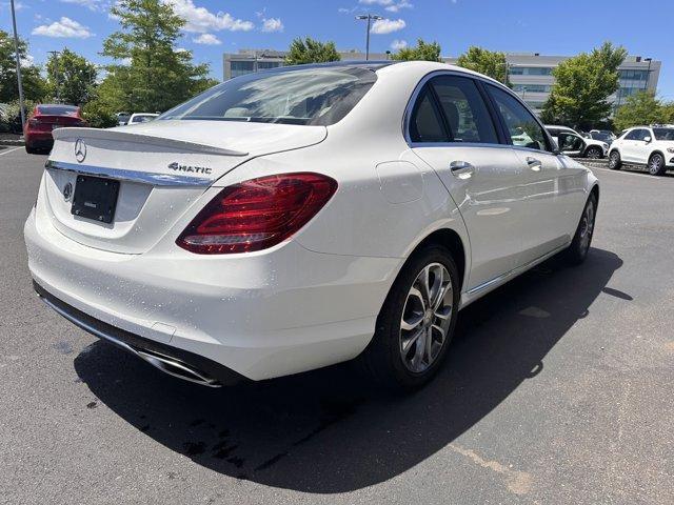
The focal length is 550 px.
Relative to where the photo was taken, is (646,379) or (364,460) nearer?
(364,460)

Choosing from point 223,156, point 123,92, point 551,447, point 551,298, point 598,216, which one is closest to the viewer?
point 223,156

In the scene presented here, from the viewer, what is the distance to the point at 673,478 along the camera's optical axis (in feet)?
7.41

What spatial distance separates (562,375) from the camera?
3.17 m

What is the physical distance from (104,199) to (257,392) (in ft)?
4.00

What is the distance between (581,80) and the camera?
5153 cm

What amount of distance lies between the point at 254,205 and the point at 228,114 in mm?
1064

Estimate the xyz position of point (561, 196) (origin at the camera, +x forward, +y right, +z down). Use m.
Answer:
(4.45, 1.82, -0.46)

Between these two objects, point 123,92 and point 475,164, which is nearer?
point 475,164

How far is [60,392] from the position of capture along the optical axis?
108 inches

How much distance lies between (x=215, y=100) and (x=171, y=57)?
4245 cm

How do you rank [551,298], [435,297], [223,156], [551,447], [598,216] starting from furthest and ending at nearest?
1. [598,216]
2. [551,298]
3. [435,297]
4. [551,447]
5. [223,156]

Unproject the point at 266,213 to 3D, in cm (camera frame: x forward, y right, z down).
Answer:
(200, -25, -14)

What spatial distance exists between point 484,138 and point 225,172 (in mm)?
2002

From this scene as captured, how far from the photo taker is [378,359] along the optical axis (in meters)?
2.56

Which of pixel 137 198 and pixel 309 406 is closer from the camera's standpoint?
pixel 137 198

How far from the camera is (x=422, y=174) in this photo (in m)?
2.62

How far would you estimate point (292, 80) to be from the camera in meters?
3.04

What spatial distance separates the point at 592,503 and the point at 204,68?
150 feet

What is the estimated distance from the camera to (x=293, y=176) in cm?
206

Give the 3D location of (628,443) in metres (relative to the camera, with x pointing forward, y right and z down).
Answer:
(2.50, 1.32, 0.87)

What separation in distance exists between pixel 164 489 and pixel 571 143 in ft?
14.3

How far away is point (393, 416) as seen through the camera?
2.65m
